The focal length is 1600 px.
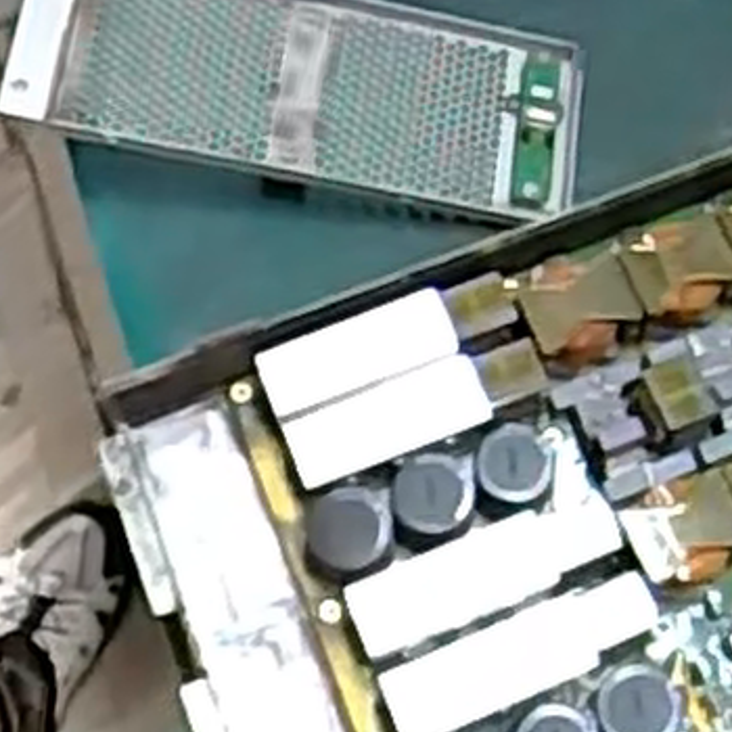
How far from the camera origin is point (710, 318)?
0.616 meters

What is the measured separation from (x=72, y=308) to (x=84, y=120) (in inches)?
34.48

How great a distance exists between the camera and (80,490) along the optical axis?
54.89 inches

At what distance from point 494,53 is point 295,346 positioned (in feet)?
0.521

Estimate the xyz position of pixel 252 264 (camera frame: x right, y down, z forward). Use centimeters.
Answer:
(-4.6, -4.1, 65.6)

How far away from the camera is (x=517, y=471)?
57.4 cm

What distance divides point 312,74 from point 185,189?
0.069 metres

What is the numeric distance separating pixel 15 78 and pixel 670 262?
25.6 cm

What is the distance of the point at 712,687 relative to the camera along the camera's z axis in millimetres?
576

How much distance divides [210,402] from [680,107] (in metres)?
0.233

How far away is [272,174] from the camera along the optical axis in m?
0.629

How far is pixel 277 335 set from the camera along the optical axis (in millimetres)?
595

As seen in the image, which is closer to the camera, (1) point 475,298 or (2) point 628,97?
(1) point 475,298

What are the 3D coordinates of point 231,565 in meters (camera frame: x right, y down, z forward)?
(-0.049, 0.072, 0.603)

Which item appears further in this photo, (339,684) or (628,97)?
(628,97)

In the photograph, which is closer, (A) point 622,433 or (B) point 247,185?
(A) point 622,433

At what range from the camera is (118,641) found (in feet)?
4.309

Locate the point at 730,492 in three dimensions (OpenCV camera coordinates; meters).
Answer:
(0.130, 0.045, 0.568)

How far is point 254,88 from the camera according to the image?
63.3cm

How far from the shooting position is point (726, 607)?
584 mm

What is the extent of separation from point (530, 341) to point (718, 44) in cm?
18.2
